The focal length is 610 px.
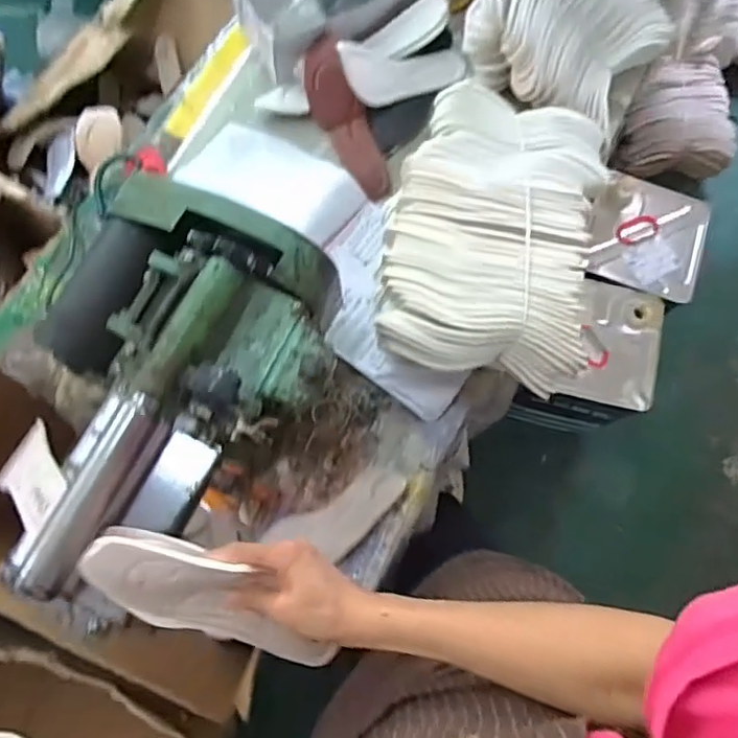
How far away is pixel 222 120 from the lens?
2.870ft

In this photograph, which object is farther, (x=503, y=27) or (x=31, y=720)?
(x=31, y=720)

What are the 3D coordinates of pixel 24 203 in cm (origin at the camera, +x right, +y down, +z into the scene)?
(-60.1, -29.0, 104.1)

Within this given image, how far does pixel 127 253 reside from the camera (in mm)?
627

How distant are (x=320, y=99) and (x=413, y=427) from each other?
0.48 metres

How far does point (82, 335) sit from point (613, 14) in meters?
0.80

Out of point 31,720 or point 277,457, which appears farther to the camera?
point 31,720

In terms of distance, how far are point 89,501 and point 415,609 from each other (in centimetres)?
27.7

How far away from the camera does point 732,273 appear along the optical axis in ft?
5.25

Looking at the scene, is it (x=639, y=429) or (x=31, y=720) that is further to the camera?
(x=639, y=429)

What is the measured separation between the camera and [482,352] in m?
0.70

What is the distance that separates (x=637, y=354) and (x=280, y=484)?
776mm

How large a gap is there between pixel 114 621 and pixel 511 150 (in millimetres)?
675

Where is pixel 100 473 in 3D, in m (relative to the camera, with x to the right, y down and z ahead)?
(-0.224, 0.086, 0.510)

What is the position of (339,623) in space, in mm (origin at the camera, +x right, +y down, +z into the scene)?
(-22, 187, 461)

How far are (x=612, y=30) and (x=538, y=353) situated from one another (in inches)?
19.49

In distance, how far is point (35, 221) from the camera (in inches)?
40.86

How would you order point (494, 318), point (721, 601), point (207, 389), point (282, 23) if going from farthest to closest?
point (282, 23)
point (494, 318)
point (207, 389)
point (721, 601)

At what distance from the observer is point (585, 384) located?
1.18 m

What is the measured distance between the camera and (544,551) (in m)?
1.41

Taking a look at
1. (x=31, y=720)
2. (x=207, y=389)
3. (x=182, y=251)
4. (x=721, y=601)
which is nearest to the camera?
(x=721, y=601)

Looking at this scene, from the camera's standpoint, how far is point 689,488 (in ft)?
4.82

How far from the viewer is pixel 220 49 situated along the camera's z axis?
0.92 m
